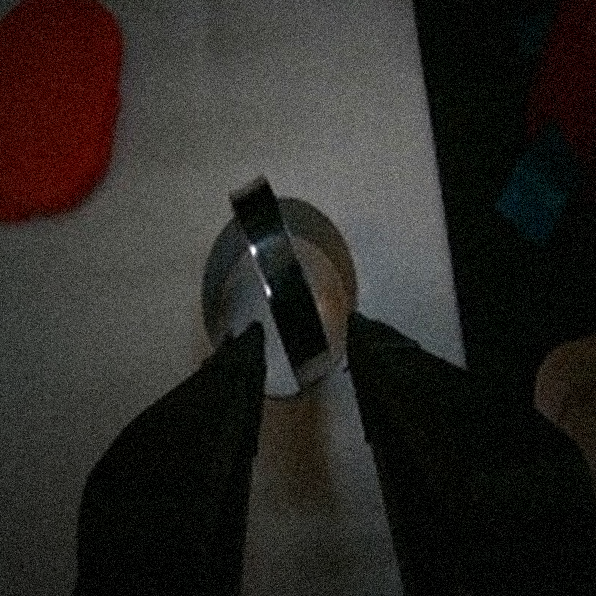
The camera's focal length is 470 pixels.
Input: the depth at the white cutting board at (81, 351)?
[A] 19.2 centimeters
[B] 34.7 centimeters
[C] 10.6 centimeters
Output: [A] 19.2 centimeters
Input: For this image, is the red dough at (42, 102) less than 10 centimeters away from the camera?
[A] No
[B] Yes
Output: [A] No
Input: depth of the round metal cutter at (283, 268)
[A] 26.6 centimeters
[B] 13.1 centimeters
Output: [B] 13.1 centimeters
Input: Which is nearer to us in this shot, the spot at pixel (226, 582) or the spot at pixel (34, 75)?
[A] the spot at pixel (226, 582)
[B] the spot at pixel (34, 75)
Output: [A] the spot at pixel (226, 582)
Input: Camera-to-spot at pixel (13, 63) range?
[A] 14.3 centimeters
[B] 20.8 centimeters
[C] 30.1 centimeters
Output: [B] 20.8 centimeters
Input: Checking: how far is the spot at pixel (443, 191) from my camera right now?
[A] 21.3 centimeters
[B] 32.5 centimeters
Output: [A] 21.3 centimeters
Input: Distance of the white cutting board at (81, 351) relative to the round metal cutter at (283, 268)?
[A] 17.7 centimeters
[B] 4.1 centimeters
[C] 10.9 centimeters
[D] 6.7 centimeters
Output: [C] 10.9 centimeters
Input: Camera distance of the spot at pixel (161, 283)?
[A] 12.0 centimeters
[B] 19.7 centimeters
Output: [B] 19.7 centimeters
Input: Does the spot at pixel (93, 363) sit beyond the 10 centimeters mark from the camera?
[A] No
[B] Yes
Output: [B] Yes
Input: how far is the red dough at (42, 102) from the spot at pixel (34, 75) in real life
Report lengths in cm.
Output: 1.2 centimeters
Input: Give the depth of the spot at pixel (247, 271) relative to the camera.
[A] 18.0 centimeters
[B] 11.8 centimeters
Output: [A] 18.0 centimeters
